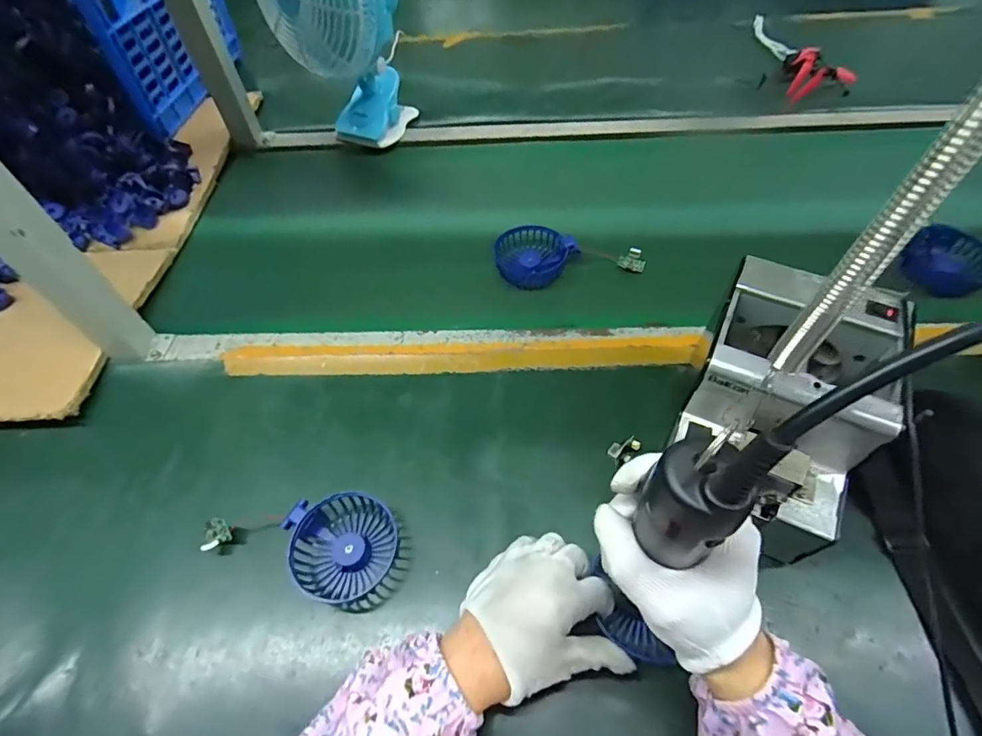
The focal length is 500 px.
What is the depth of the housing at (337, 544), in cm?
42.7
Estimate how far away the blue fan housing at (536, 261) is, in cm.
62.2
